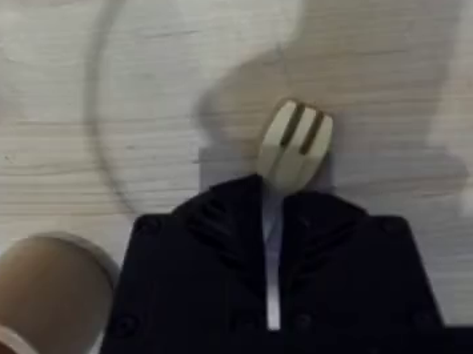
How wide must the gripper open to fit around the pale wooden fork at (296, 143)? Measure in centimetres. Somewhere near 3 cm.
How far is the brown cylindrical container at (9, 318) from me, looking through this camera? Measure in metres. 0.18 m.
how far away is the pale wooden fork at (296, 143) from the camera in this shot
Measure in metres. Estimated at 0.20 m.
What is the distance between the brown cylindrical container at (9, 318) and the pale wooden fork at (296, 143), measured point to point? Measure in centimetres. Approximately 13 cm.
